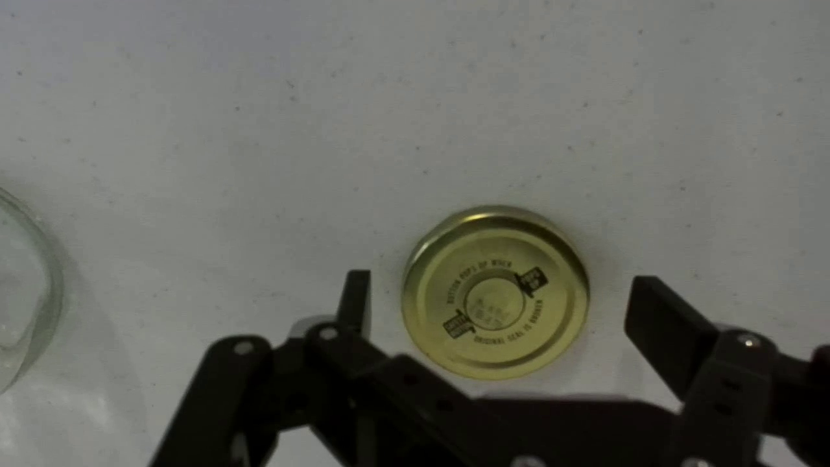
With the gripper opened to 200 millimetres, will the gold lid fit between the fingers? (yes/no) yes
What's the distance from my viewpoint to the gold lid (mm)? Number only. 157
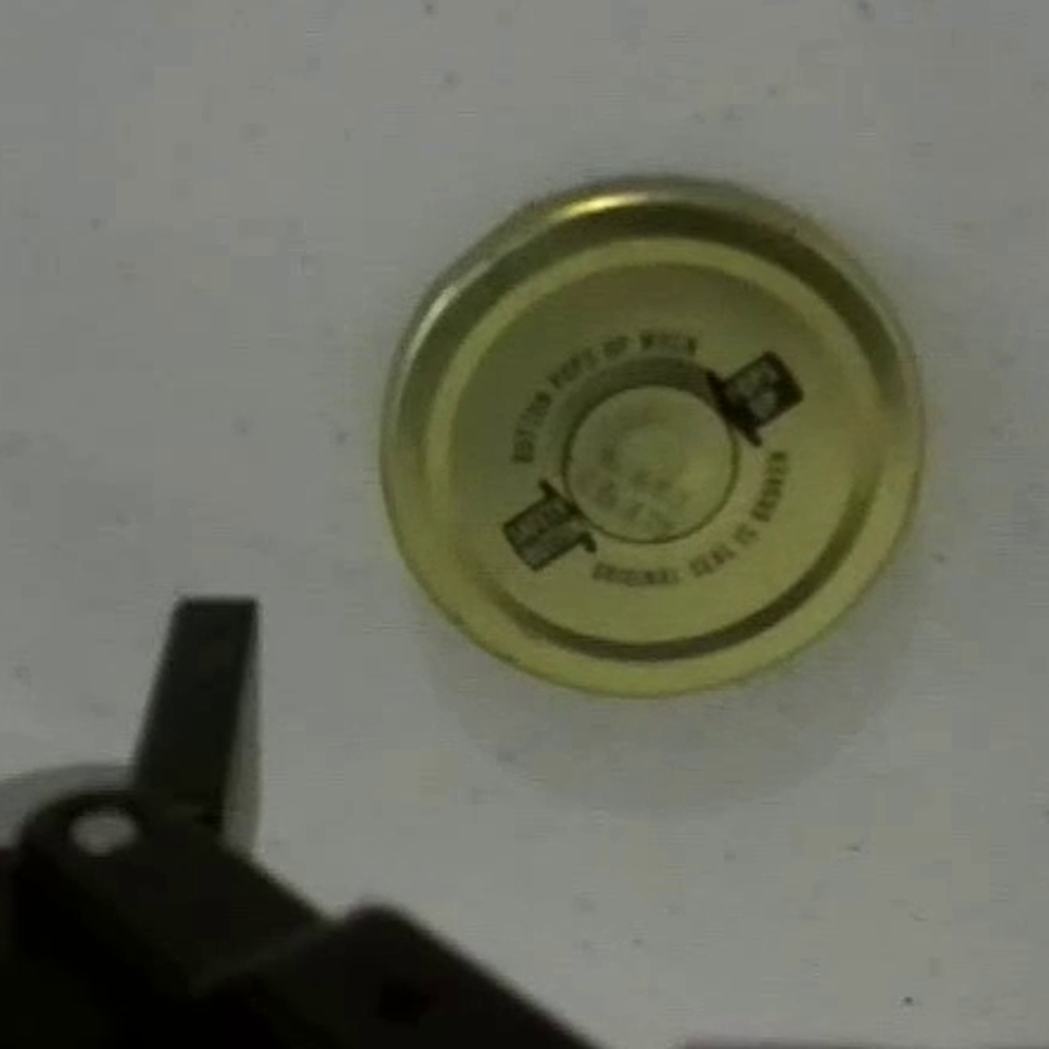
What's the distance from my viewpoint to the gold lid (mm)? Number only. 205
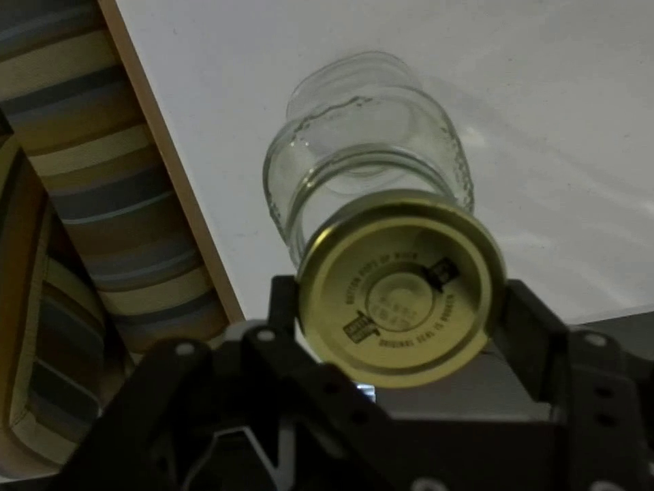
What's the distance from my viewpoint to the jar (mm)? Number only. 165
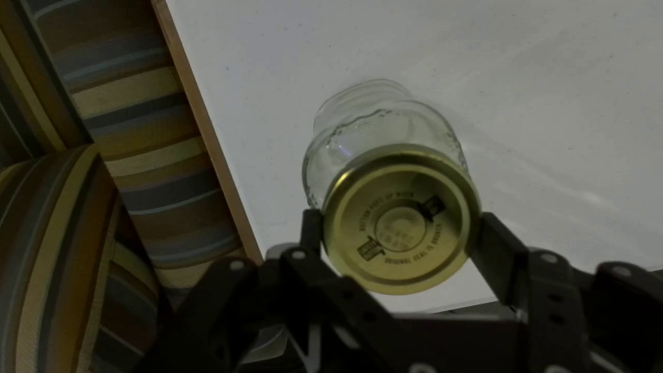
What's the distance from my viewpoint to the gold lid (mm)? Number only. 156
